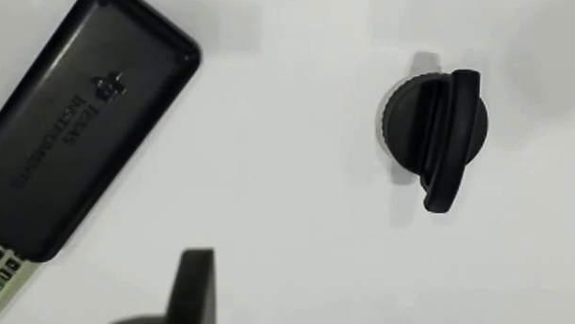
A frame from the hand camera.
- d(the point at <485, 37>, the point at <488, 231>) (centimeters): 14.5
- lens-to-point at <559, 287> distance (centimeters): 53.9
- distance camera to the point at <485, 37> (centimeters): 47.1
